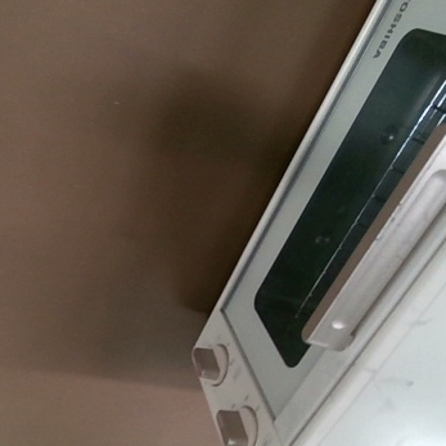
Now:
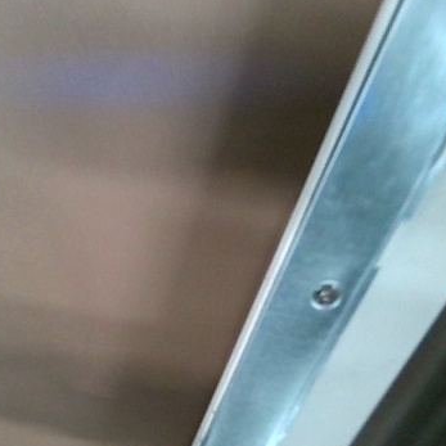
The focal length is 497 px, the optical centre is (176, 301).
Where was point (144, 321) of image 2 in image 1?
[78, 43]
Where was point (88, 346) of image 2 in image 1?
[51, 56]
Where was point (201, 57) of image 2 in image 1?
out of view
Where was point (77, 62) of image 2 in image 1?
out of view
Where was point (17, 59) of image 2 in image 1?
out of view
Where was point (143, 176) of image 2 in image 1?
out of view
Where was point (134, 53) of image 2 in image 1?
out of view
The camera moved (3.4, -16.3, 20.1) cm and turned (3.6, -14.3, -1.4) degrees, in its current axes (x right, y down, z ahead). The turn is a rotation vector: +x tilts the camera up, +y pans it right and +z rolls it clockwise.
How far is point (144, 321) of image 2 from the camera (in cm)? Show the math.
Same point in image 1: (78, 43)
Lens distortion: small
With the camera's turn undone = (78, 43) rotated by (-3.6, 14.3, 1.4) degrees = (210, 84)
Disparity in y = 84 - 321 = -237 px
Pixels from centre = 84 - 301 = -217 px
Depth = (focal length * move down - pixels from centre * move ahead) / disparity = (497 * (-16.3) - (-217) * 20.1) / (-237) = (-8101.1 - (-4361.7)) / (-237) = -3739.4 / (-237) = 15.8 cm
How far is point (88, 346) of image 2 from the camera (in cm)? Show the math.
Same point in image 1: (51, 56)
Lens distortion: small
With the camera's turn undone = (51, 56) rotated by (-3.6, 14.3, 1.4) degrees = (185, 99)
Disparity in y = 99 - 346 = -247 px
Pixels from centre = 99 - 301 = -202 px
Depth = (focal length * move down - pixels from centre * move ahead) / disparity = (497 * (-16.3) - (-202) * 20.1) / (-247) = (-8101.1 - (-4060.2)) / (-247) = -4040.9 / (-247) = 16.4 cm
